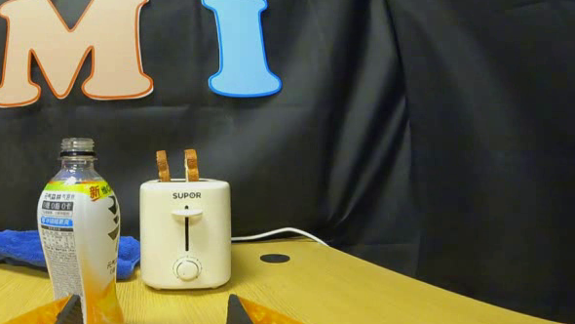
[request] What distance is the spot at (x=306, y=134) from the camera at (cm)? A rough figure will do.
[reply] 79 centimetres
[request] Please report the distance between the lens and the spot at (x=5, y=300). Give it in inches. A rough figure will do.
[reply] 10 inches
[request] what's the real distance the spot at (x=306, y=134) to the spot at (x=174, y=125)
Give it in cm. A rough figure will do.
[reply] 33 centimetres
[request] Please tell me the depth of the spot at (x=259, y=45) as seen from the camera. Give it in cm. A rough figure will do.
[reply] 75 centimetres
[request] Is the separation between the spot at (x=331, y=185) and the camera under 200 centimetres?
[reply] Yes
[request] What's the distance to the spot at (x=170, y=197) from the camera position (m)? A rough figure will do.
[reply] 0.41 metres
